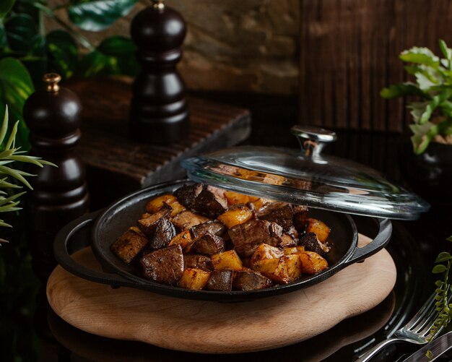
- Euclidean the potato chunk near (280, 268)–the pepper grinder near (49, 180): 26.8 cm
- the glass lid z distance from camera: 108.8 cm
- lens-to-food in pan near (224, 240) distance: 107.7 cm
